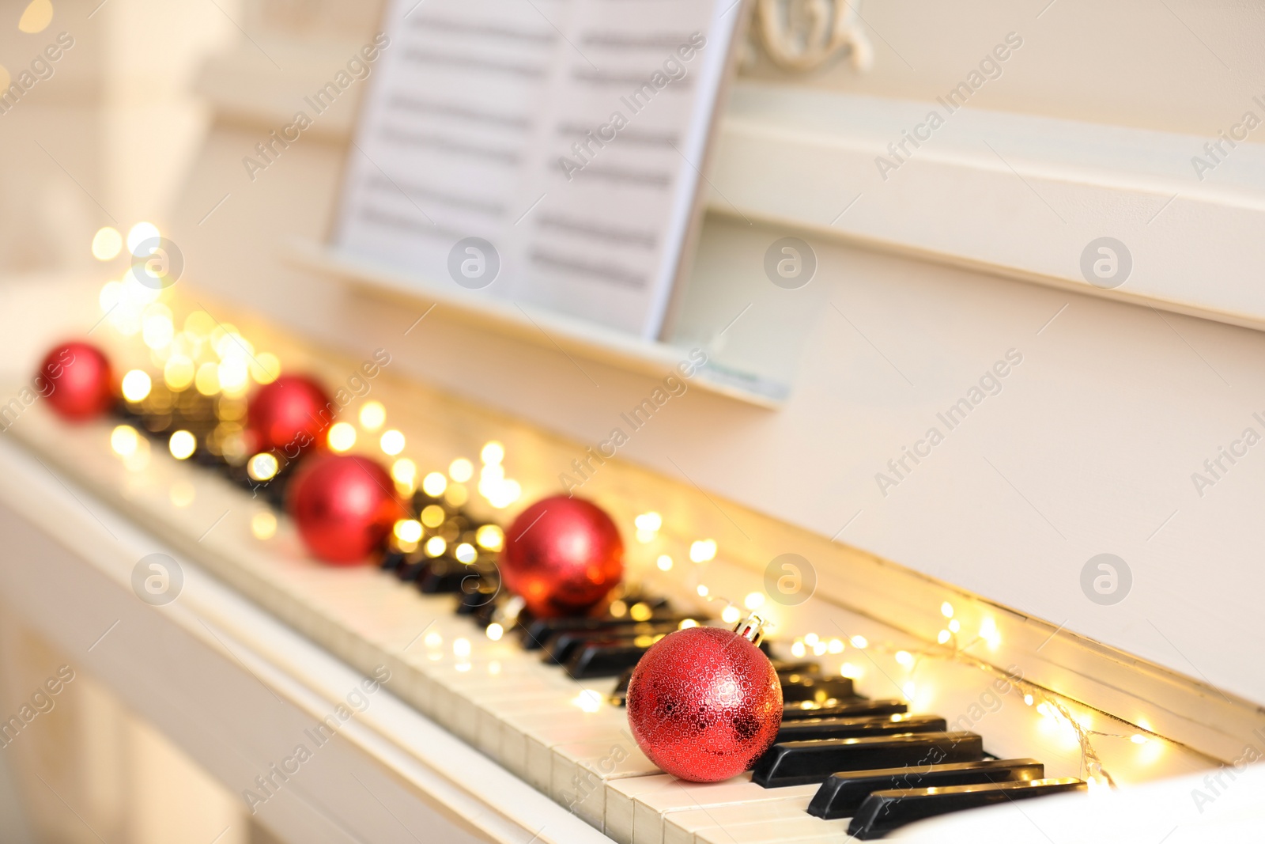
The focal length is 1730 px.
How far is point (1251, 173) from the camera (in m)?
0.665
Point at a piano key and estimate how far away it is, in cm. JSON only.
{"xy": [862, 755], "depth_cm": 69.0}
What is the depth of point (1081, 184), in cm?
70.3
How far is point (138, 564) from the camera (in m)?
0.944
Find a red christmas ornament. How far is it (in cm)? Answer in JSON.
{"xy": [706, 702], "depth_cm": 66.5}
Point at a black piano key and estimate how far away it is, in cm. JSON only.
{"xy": [915, 777], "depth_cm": 66.3}
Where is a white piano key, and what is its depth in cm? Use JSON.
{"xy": [594, 772], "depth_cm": 68.4}
